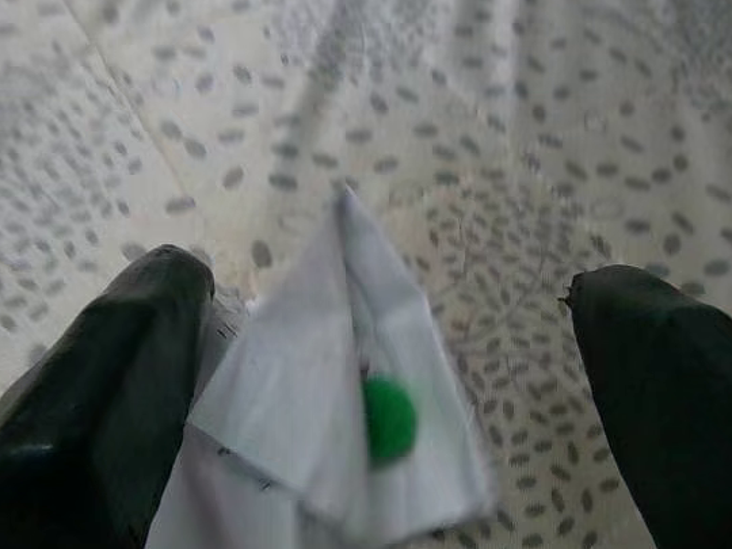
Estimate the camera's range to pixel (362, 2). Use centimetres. 21.0
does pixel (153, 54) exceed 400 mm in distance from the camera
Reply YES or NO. NO
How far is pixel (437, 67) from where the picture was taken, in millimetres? 199
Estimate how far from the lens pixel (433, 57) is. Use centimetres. 20.1
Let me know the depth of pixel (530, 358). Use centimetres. 15.3
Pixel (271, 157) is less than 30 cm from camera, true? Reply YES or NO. YES
